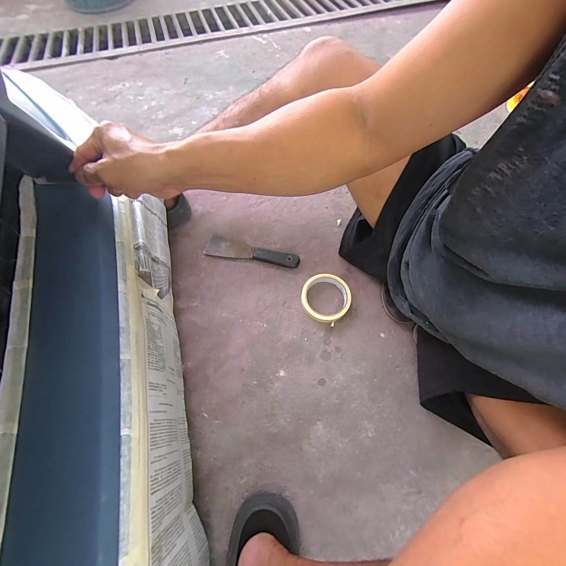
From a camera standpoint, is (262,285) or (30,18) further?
(30,18)

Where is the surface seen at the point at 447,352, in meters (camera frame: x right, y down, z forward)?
(0.246, 0.104, 0.400)

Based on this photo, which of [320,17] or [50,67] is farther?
[320,17]

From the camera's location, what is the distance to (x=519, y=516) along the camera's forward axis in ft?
0.648

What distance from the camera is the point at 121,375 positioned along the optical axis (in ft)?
0.887

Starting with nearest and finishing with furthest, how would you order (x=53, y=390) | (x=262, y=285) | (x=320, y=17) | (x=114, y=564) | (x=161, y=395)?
(x=114, y=564), (x=53, y=390), (x=161, y=395), (x=262, y=285), (x=320, y=17)

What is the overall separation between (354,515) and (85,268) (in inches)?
19.12

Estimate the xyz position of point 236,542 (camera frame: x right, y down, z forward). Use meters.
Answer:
(-0.059, 0.329, 0.338)

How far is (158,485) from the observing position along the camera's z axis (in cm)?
26.3

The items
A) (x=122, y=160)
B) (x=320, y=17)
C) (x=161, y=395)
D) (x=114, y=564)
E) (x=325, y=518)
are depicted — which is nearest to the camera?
(x=114, y=564)

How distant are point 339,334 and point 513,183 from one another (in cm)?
33.9

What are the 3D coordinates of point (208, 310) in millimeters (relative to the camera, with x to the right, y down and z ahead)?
(-143, 52, 513)

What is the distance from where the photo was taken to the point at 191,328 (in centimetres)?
49.8

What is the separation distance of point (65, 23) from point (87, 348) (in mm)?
1382

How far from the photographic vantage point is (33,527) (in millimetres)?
204

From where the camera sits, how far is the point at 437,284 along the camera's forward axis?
35.6cm

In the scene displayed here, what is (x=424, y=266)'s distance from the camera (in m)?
0.374

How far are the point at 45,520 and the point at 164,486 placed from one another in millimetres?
95

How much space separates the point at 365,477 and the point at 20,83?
90.5 cm

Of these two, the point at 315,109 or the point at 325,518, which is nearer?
the point at 315,109

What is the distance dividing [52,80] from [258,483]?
1.175 meters

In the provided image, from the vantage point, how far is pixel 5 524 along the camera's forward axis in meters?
0.203

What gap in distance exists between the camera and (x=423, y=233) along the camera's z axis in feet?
1.239
